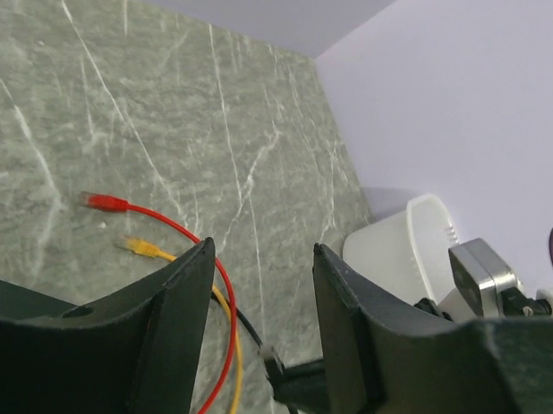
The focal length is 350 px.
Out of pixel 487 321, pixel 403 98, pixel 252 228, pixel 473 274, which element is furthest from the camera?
pixel 403 98

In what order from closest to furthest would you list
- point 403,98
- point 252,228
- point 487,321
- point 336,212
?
point 487,321
point 252,228
point 336,212
point 403,98

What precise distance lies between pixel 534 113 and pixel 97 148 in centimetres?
71.3

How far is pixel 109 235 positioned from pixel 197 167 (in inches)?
5.92

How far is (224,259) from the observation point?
43.7 cm

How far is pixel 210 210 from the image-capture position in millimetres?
446

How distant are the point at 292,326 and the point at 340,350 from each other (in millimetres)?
419

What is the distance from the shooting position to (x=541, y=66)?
2.003ft

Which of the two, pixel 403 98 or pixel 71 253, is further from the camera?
pixel 403 98

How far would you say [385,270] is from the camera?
571mm

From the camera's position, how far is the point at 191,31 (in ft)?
1.736

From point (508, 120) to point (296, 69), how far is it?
42.8 centimetres

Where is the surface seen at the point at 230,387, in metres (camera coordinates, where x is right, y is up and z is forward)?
(-0.051, -0.199, 0.383)

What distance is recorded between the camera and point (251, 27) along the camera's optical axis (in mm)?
633

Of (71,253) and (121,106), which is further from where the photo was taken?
(121,106)

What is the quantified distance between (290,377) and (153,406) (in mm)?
182

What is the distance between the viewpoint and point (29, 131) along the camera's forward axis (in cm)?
31.4

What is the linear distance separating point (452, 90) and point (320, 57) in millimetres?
317

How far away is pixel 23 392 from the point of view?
0.044 meters

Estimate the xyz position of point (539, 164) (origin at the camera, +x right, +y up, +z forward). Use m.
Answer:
(0.483, 0.079, 0.636)

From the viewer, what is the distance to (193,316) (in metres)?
0.115

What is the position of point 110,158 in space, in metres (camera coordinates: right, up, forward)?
(-0.173, 0.051, 0.365)
